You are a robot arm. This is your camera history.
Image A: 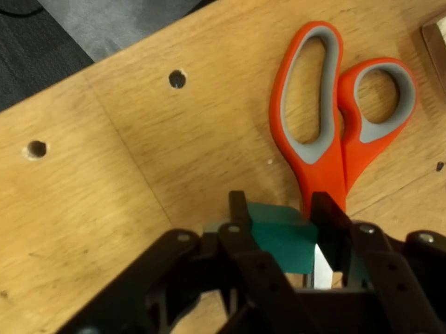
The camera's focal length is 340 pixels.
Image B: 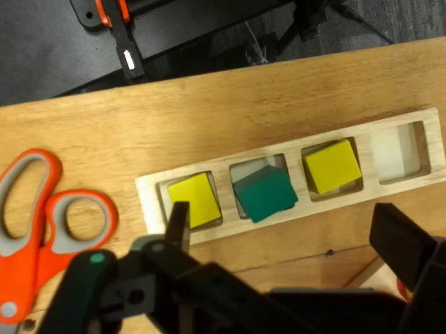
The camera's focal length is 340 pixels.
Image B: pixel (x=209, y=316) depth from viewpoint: 8.6 centimetres.
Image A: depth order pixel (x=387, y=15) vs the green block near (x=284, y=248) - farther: Pixel (x=387, y=15).
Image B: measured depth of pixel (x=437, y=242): 12.1 centimetres.
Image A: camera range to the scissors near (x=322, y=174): 18.7 centimetres.
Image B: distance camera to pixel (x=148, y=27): 36.5 centimetres.
